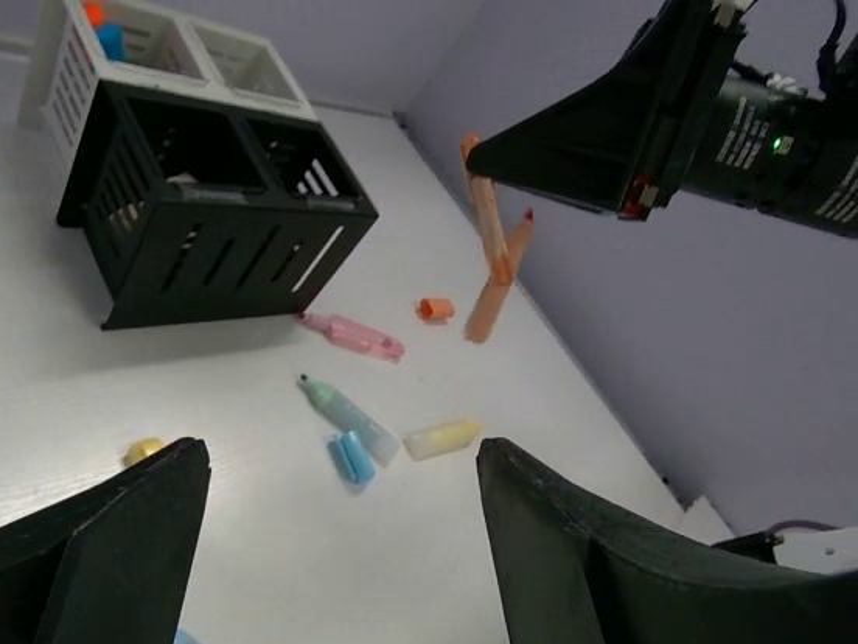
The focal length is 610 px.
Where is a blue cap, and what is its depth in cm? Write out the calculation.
Pixel: (352, 458)
Opposite edges: (341, 437), (366, 482)
Size in the image = √((366 − 341)² + (482 − 437)²) = 51 px
Actual size ≈ 4.0 cm
Depth = focal length × actual size / size in the image = 610 × 4.0 / 51 = 47.8 cm
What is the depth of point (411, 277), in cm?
70.4
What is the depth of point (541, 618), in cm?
9.8
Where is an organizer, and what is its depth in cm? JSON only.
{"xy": [216, 210], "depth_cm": 38.0}
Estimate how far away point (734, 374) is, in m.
0.745
